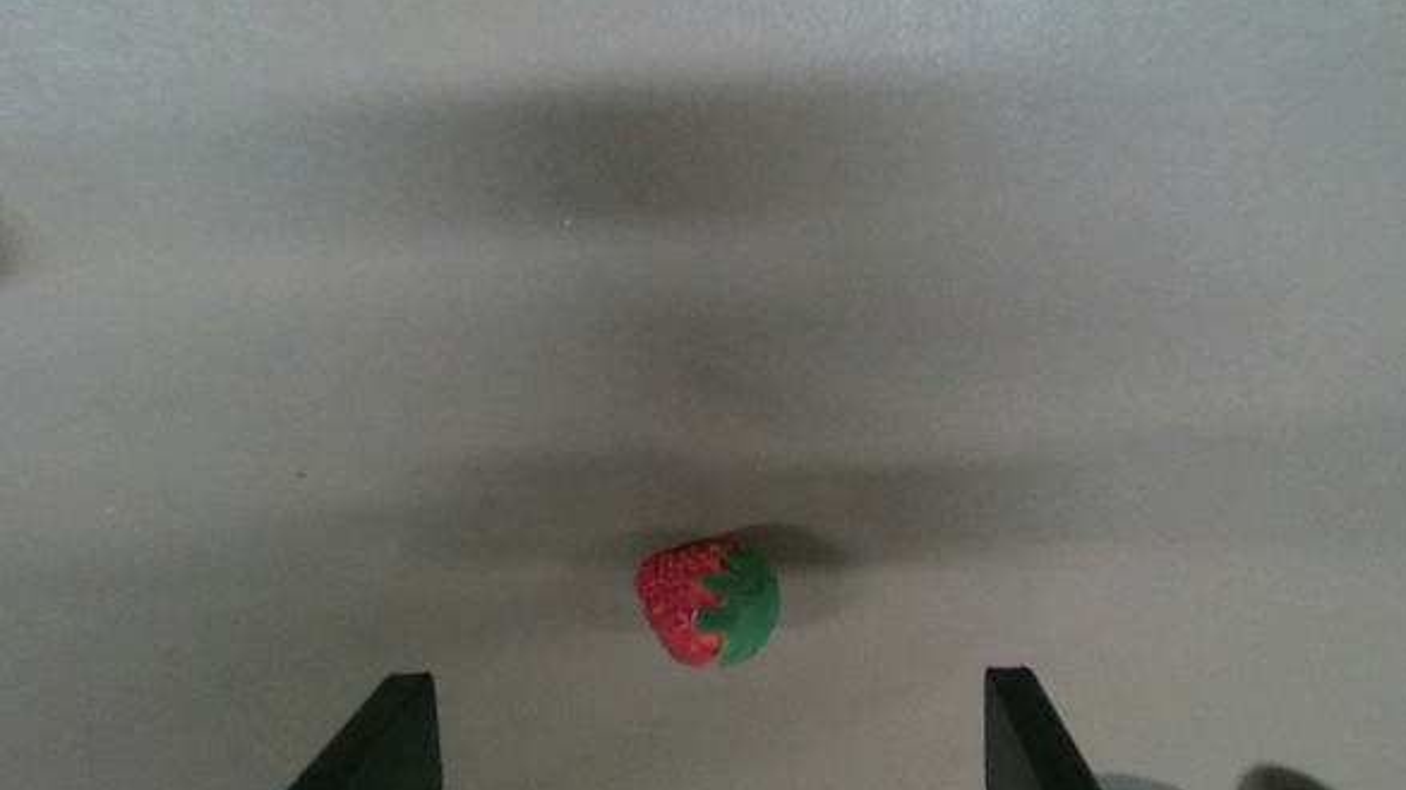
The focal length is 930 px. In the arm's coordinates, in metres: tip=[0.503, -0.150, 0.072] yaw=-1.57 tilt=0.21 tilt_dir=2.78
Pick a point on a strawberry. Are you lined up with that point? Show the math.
Strawberry: at (706, 589)
Spot straight below the gripper: (750, 480)
Error right in the image: about -0.010 m
Error up in the image: about -0.021 m
Image right, in the arm's axes = (cos(yaw), sin(yaw)) = (cos(-1.57), sin(-1.57)) = (0.001, -1.000)
Image up, in the arm's axes = (-sin(yaw), cos(yaw)) = (1.000, 0.001)
Move = error right * image right + error up * image up = -0.010 * (0.001, -1.000) + (-0.021) * (1.000, 0.001) = (-0.021, 0.010) m
Target = tip + move = (0.503, -0.150) + (-0.021, 0.010) = (0.482, -0.140) m
Length of the move = sqrt((-0.021)^2 + 0.010^2) = 0.023 m
Lined up (within 0.02 m)? 0.023 >= 0.02, so no
